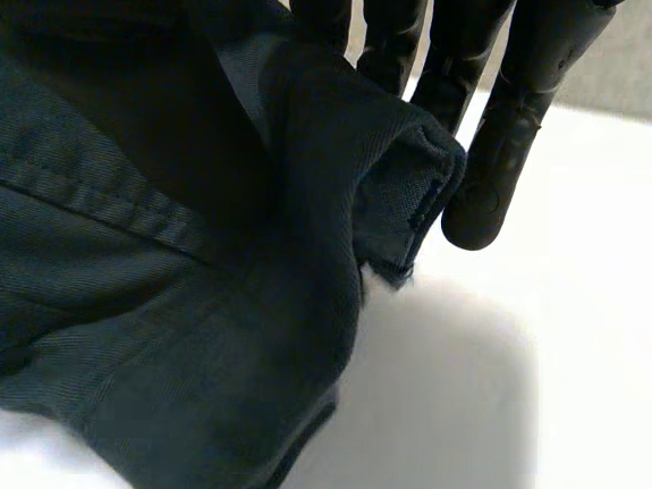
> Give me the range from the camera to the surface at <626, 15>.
55.9cm
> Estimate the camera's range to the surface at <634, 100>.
58.9cm
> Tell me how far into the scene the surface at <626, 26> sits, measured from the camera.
56.4cm
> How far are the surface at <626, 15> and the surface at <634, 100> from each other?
10.8cm
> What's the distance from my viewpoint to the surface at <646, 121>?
58.8cm
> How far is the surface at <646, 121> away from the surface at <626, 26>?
12.7cm
